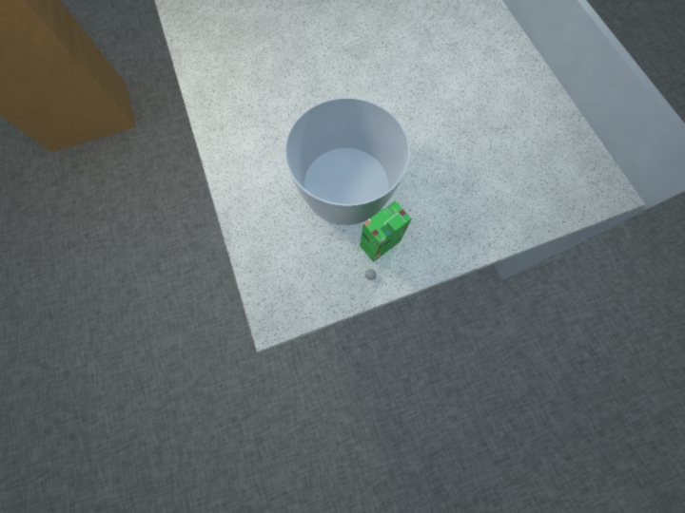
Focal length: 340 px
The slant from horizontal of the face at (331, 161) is 0°.
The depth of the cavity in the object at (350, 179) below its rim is 6 inches.
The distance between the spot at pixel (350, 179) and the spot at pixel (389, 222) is 9 inches.
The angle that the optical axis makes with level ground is 73°.
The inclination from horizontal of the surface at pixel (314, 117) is 85°.
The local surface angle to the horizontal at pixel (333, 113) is 84°.
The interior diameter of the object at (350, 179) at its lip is 10 inches.
